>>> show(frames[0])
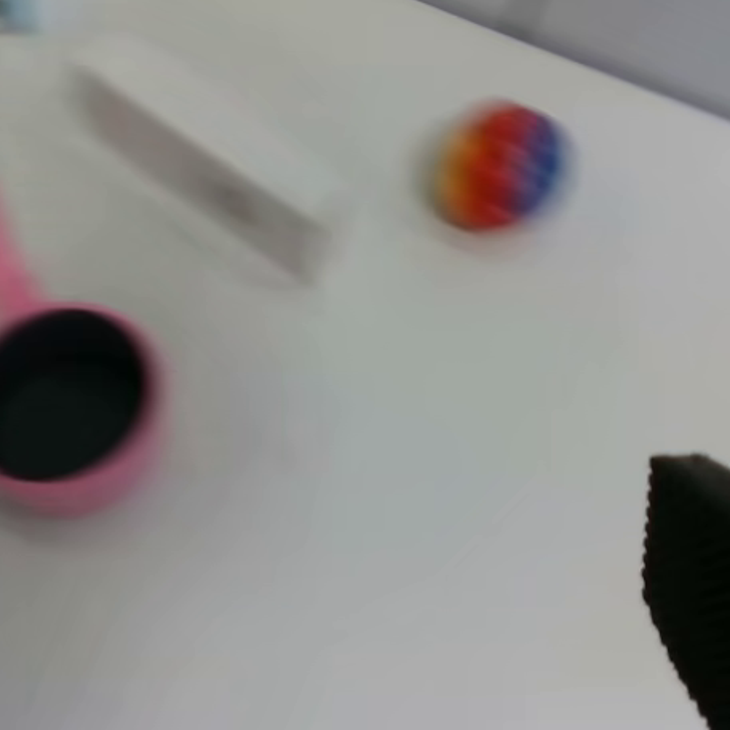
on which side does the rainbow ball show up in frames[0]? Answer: Right.
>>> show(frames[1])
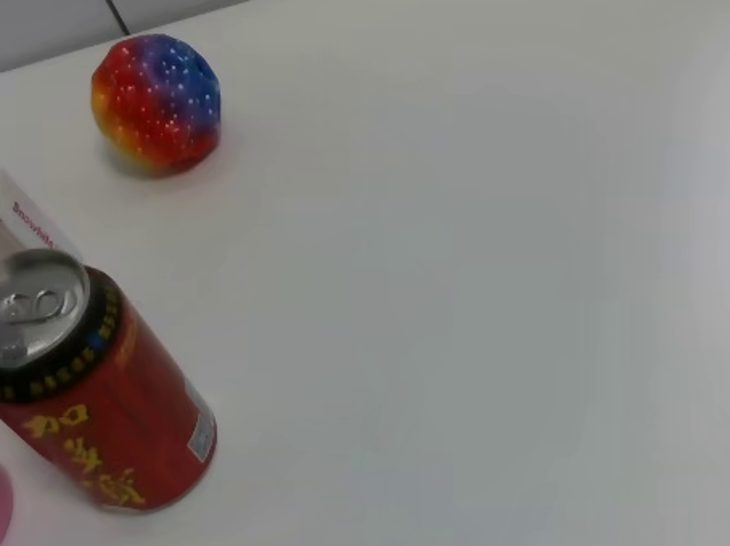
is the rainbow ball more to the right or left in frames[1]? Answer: Left.
